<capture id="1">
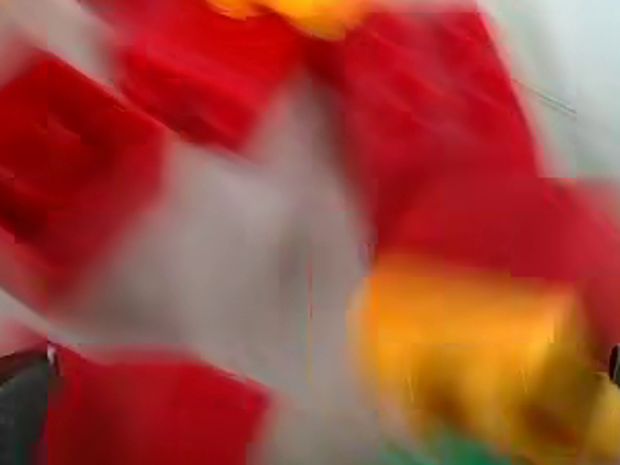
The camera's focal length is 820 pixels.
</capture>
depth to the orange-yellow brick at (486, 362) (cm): 10.0
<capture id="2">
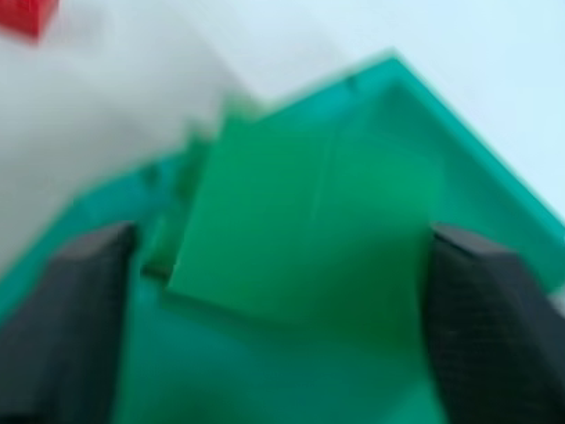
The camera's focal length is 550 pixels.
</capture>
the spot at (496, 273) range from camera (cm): 7.6
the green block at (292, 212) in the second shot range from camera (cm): 9.2
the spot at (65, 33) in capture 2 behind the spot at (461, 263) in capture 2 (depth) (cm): 17.9
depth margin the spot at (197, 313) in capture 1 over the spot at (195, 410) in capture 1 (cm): 3.0
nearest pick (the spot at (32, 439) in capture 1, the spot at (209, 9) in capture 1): spot at (32, 439) in capture 1
